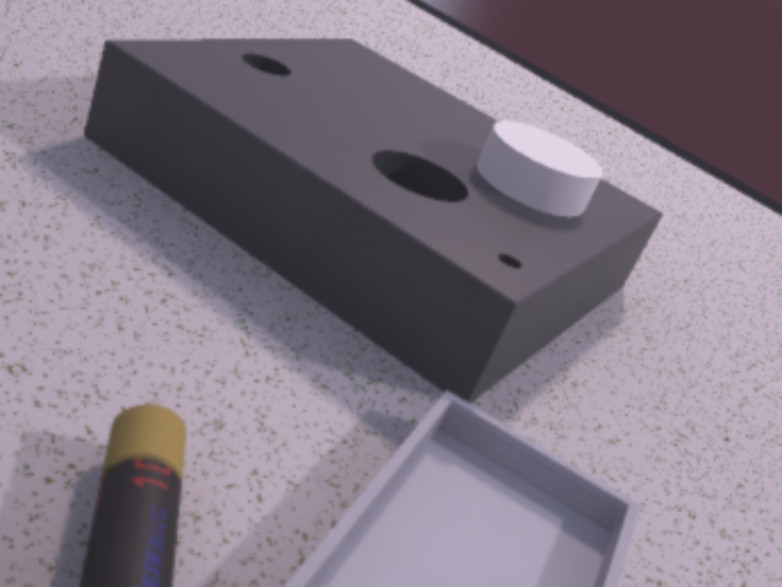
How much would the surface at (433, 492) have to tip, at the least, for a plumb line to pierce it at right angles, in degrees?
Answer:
0 degrees
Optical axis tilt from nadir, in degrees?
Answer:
62 degrees
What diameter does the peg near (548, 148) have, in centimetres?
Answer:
3 cm
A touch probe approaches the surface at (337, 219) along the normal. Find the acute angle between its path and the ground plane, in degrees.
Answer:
0 degrees
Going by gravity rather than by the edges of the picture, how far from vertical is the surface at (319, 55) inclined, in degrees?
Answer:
90 degrees
